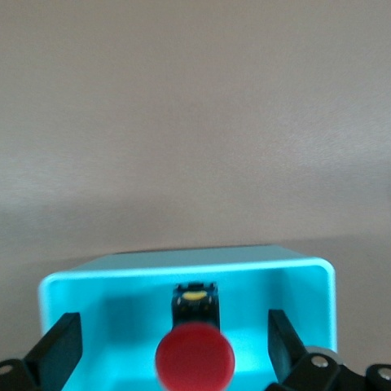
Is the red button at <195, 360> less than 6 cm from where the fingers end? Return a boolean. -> True
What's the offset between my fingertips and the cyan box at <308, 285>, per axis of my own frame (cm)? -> 7.2 cm to the right, 1.3 cm up, 1.1 cm forward.
